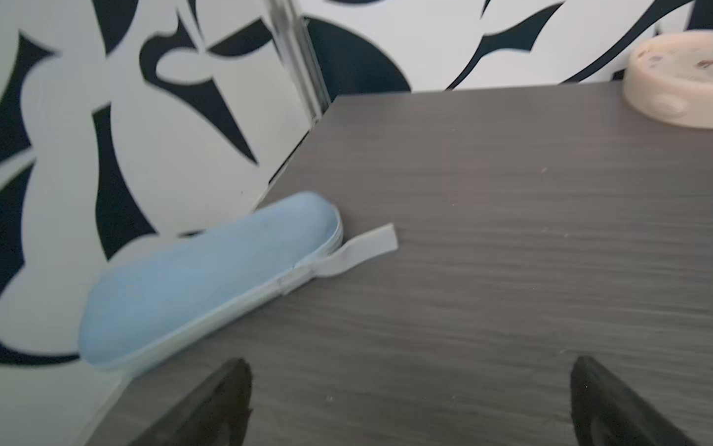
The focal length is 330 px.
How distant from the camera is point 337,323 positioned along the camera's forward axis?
0.238 meters

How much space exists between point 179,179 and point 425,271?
0.272 metres

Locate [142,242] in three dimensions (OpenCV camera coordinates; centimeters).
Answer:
(-19.3, 1.5, 33.5)

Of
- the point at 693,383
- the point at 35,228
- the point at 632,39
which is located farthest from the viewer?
the point at 632,39

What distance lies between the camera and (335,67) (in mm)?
500

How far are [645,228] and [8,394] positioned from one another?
17.32 inches

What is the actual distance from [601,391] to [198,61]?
1.414 ft

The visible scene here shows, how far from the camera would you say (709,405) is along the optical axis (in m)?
0.147

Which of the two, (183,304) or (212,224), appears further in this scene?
(212,224)

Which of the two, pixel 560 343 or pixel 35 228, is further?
pixel 35 228

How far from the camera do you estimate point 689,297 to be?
18.0cm

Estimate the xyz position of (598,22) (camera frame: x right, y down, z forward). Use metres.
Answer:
(0.288, -0.223, 0.343)

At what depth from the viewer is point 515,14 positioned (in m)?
0.371

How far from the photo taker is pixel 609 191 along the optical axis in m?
0.252

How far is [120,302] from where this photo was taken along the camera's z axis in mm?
249

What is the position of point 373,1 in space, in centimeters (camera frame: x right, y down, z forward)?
(2.5, -27.6, 42.1)

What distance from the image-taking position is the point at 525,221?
25.5 centimetres

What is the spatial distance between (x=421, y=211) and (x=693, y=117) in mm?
271

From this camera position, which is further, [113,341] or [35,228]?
[35,228]

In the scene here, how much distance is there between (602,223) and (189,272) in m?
0.307

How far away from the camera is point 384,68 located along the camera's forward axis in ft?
1.553

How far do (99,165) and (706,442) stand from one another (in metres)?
0.427

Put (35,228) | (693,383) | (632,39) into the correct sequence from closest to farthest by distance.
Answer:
(693,383)
(35,228)
(632,39)
